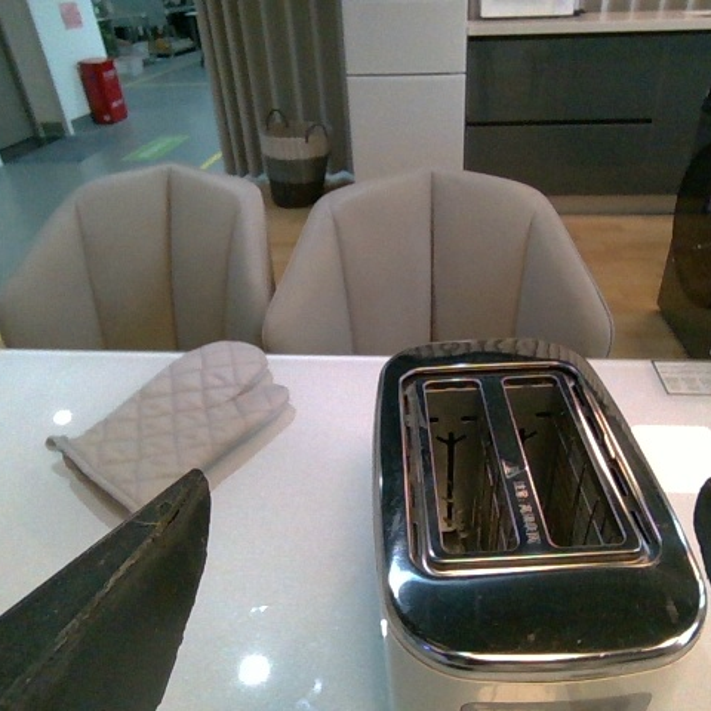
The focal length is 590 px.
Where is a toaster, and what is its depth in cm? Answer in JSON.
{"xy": [542, 588], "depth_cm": 26.7}
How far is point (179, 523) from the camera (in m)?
0.09
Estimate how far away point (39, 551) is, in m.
0.52
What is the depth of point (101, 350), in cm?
103.3
